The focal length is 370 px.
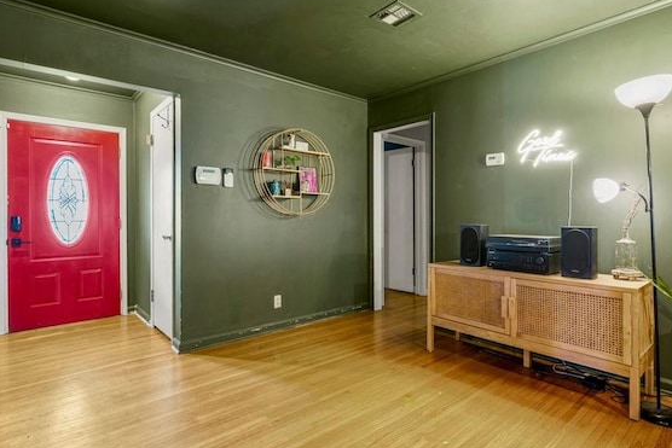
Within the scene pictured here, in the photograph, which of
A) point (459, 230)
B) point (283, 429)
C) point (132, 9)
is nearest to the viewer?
point (283, 429)

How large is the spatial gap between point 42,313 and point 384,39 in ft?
14.0

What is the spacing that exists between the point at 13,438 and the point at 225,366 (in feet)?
4.03

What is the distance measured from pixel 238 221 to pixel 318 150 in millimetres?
1211

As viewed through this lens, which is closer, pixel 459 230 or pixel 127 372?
pixel 127 372

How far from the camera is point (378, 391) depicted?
2434 mm

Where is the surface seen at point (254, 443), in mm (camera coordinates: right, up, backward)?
(-416, -1127, -1900)

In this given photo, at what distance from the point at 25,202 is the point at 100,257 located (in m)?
0.88

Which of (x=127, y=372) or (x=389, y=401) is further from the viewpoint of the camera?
(x=127, y=372)

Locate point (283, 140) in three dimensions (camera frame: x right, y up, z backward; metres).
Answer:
(-0.53, 0.85, -3.78)

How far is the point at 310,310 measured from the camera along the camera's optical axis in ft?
13.2

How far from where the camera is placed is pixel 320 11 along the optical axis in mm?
2490

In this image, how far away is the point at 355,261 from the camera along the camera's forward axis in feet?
14.7

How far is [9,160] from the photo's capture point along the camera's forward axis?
3722mm

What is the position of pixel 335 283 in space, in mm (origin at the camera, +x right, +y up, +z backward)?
(-3, -682, -4257)

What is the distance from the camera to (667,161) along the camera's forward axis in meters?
2.35

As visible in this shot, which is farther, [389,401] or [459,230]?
[459,230]

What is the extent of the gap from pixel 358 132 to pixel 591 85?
7.94 feet

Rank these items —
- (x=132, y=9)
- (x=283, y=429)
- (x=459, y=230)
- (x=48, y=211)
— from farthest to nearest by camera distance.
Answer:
(x=48, y=211)
(x=459, y=230)
(x=132, y=9)
(x=283, y=429)

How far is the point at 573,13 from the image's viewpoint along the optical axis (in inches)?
97.4

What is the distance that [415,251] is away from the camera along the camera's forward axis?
542 cm

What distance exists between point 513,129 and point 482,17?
0.99 meters

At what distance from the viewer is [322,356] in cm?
305
